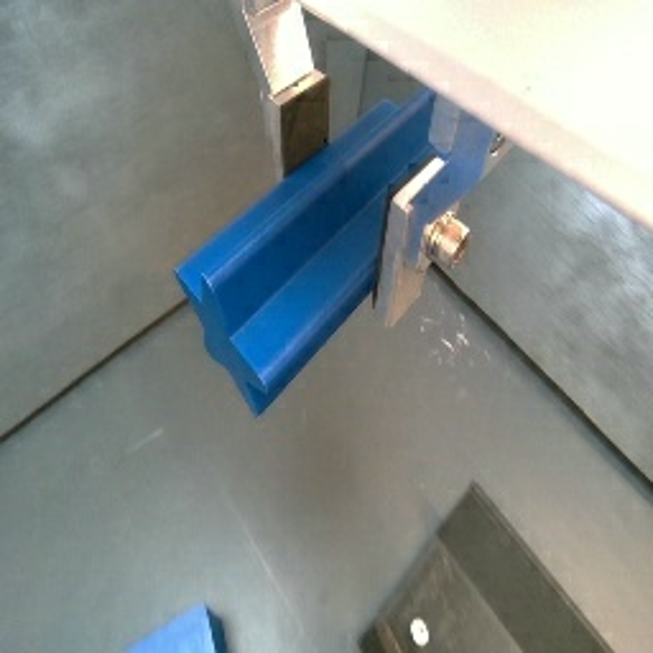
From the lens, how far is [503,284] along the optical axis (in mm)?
355

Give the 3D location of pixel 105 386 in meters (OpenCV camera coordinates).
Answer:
(-0.176, 0.035, 0.328)

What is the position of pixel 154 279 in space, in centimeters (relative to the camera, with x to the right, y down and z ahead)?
(-14.2, -3.2, 34.4)

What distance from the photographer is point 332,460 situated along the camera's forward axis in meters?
0.308

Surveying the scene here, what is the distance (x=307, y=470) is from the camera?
30.4 centimetres

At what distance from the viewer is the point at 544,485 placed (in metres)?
0.305

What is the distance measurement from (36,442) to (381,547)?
26.7 centimetres

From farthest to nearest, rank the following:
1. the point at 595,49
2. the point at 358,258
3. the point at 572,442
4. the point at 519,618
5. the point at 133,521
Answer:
1. the point at 572,442
2. the point at 133,521
3. the point at 519,618
4. the point at 358,258
5. the point at 595,49

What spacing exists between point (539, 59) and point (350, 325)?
30.1 cm

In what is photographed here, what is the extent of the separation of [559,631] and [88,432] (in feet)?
1.124

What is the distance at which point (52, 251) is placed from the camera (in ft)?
0.997

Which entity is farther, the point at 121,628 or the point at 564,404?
the point at 564,404

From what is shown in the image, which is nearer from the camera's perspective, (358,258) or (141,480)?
(358,258)

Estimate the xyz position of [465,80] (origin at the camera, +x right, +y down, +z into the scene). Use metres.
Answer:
(0.025, -0.032, 0.069)

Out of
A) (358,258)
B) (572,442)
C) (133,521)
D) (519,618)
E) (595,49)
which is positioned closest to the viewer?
(595,49)

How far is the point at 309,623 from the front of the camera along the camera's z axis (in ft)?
0.851

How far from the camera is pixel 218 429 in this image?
1.034 ft

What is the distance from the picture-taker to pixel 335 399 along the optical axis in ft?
1.084

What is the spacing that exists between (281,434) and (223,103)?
0.225m

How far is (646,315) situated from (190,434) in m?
0.359

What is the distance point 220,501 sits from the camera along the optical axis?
11.48 inches

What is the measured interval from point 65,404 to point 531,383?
39.0 centimetres

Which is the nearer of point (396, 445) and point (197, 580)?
point (197, 580)
